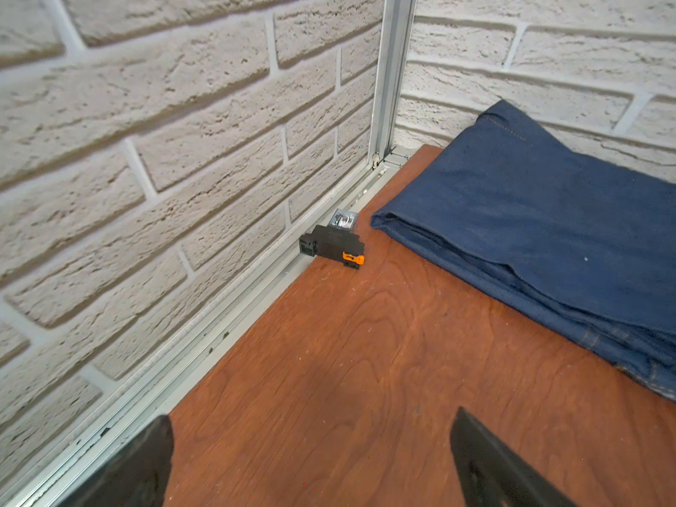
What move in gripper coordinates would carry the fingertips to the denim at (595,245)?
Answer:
Right by 11.9 inches, down by 1.2 inches, forward by 8.3 inches.
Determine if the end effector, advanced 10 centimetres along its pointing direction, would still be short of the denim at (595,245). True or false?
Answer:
True.
